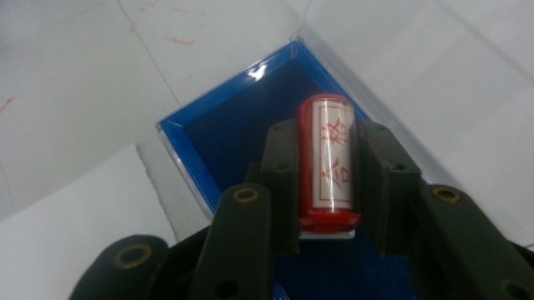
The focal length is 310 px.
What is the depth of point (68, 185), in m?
0.153
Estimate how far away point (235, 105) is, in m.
0.151
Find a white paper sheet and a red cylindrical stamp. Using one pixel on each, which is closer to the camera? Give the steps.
White paper sheet: pixel (104, 209), depth ≈ 14.7 cm
Red cylindrical stamp: pixel (325, 111), depth ≈ 9.5 cm
Depths: 9.5 < 14.7
Closer: red cylindrical stamp
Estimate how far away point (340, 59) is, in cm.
17.8
